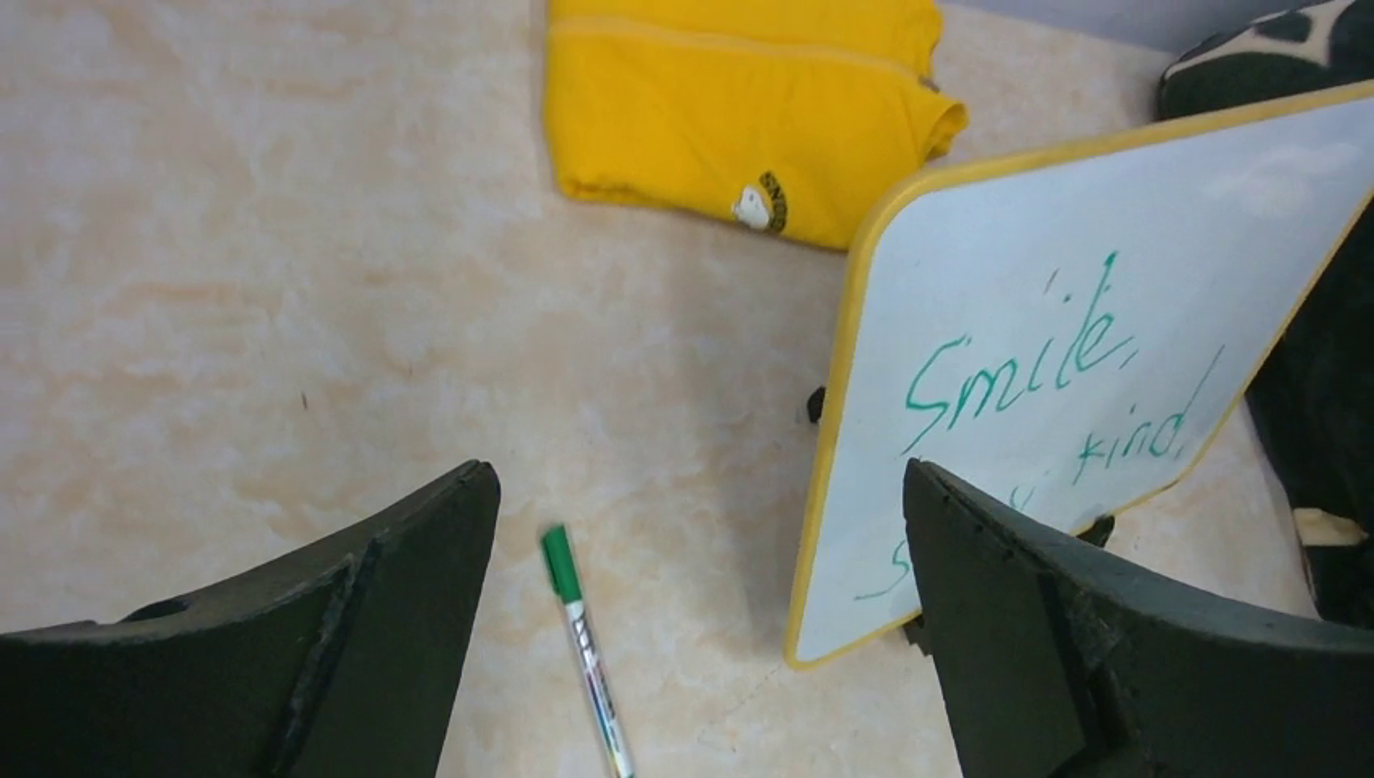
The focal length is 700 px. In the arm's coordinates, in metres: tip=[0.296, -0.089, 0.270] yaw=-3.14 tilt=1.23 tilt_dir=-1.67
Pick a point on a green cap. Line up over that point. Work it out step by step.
Green cap: at (556, 538)
Spot straight below the gripper: (569, 577)
Offset right in the picture ≈ -0.008 m
Offset up in the picture ≈ 0.020 m
Picture right, in the arm's axes = (cos(yaw), sin(yaw)) = (cos(-3.14), sin(-3.14)) = (-1.000, -0.002)
Picture up, in the arm's axes = (-sin(yaw), cos(yaw)) = (0.002, -1.000)
Move = offset right × picture right + offset up × picture up = -0.008 × (-1.000, -0.002) + 0.020 × (0.002, -1.000) = (0.008, -0.020) m
Target = tip + move = (0.296, -0.089) + (0.008, -0.020) = (0.304, -0.109) m
Distance to move = √(0.008² + (-0.020)²) = 0.022 m
Lined up already (within 0.02 m)? 0.022 ≥ 0.02, so no
